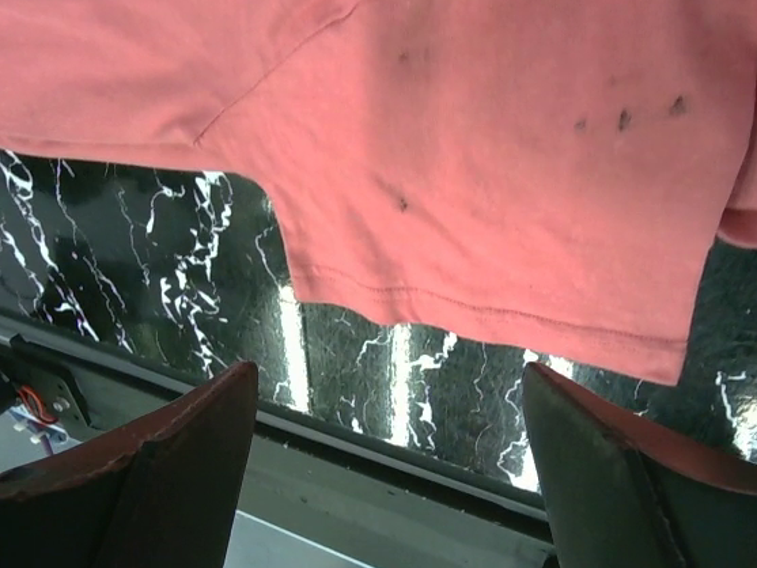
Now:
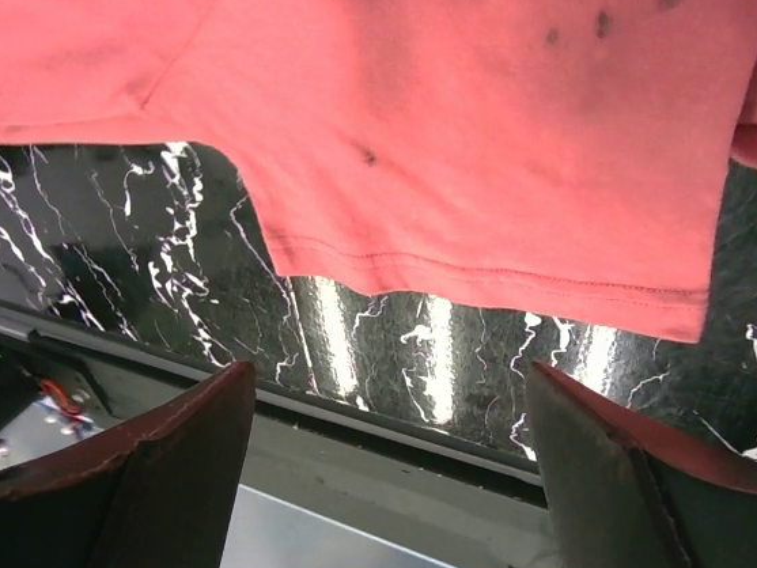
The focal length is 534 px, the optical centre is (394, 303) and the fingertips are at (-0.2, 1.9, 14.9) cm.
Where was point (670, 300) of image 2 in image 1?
[654, 347]
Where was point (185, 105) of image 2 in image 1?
[236, 142]
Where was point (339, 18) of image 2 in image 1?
[396, 88]
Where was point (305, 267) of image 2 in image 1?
[323, 294]
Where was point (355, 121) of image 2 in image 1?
[395, 173]
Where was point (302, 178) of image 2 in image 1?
[334, 216]
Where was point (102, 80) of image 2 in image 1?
[156, 111]
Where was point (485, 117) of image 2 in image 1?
[513, 181]
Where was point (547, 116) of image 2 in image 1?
[566, 186]
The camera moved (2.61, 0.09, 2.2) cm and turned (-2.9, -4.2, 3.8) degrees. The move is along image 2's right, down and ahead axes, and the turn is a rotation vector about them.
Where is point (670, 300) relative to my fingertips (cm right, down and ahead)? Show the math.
In image 1: (654, 347)
Lens distortion: small
With the camera's turn undone = (654, 347) rotated by (2.9, 4.2, -3.8) degrees = (705, 302)
Disparity in x = 705 - 670 = 35 px
Pixels from centre = 705 - 394 = 311 px
Depth = (focal length * move right - pixels from centre * move ahead) / disparity = (534 * 2.61 - 311 * 2.2) / 35 = (1393.74 - 684.2) / 35 = 709.54 / 35 = 20.3 cm
Right of the camera = (x - centre x) * depth / focal length = (670 - 394) * 20.3 / 534 = 10.5 cm
Down from the camera = (y - centre y) * depth / focal length = (300 - 303) * 20.3 / 534 = -0.1 cm
From the fingertips = (right, down, depth) - fingertips = (10.5, -0.1, 20.3) - (-0.2, 1.9, 14.9) = (10.7, -2.0, 5.4) cm
If I closed now, would that point be between the fingertips? no
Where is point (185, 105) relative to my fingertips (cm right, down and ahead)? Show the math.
In image 1: (236, 142)
Lens distortion: small
With the camera's turn undone = (236, 142) rotated by (2.9, 4.2, -3.8) degrees = (264, 125)
Disparity in x = 264 - 185 = 79 px
Pixels from centre = 264 - 394 = -130 px
Depth = (focal length * move right - pixels from centre * move ahead) / disparity = (534 * 2.61 - (-130) * 2.2) / 79 = (1393.74 - (-286)) / 79 = 1679.74 / 79 = 21.3 cm
Right of the camera = (x - centre x) * depth / focal length = (185 - 394) * 21.3 / 534 = -8.3 cm
Down from the camera = (y - centre y) * depth / focal length = (105 - 303) * 21.3 / 534 = -7.9 cm
From the fingertips = (right, down, depth) - fingertips = (-8.3, -7.9, 21.3) - (-0.2, 1.9, 14.9) = (-8.1, -9.8, 6.4) cm
If I closed now, would that point be between the fingertips? no
